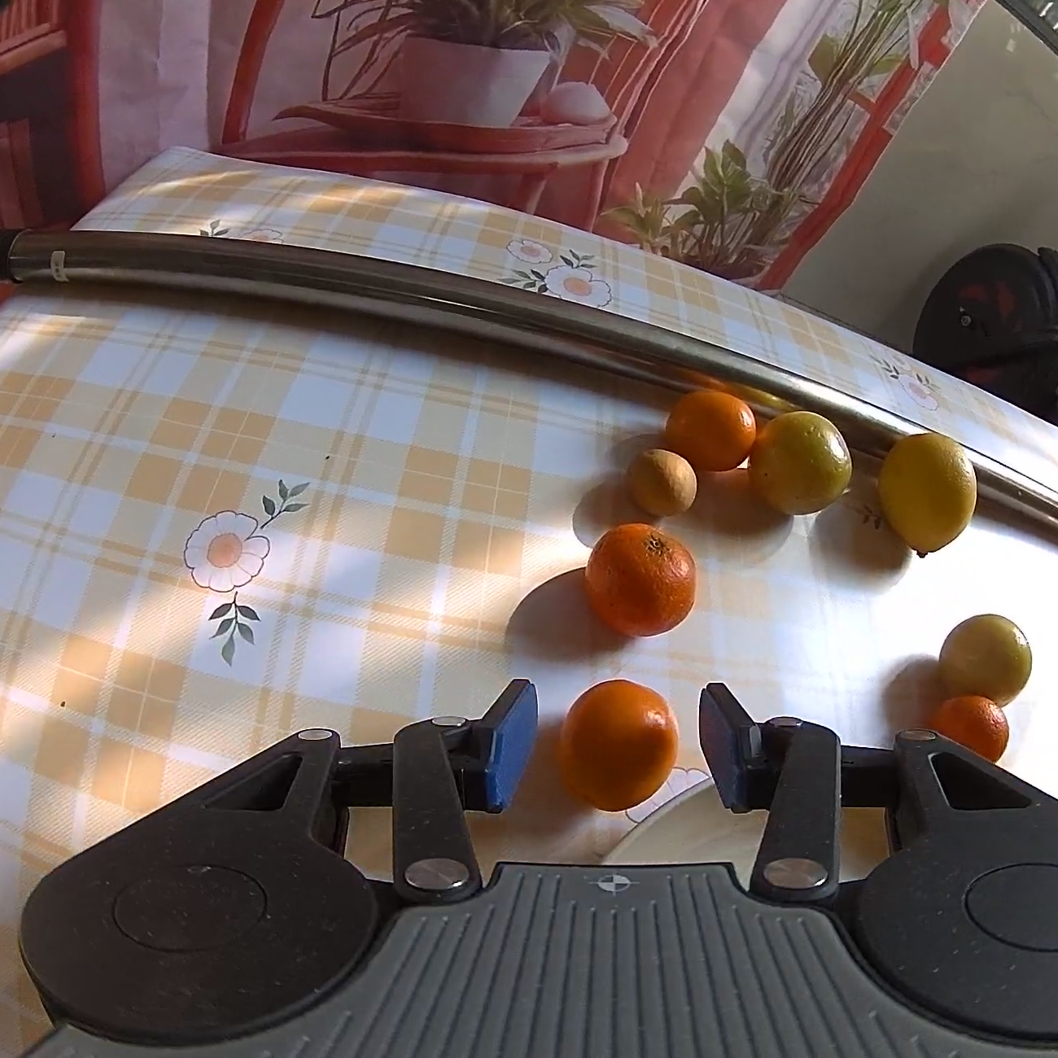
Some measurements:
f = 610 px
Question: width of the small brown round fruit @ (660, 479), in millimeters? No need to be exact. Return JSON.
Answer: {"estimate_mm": 27}

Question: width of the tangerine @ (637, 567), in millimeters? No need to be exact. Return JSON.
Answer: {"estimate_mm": 37}

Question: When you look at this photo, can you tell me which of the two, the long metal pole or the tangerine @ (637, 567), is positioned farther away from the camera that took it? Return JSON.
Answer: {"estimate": "long metal pole"}

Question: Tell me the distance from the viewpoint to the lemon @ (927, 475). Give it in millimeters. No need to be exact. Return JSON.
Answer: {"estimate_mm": 273}

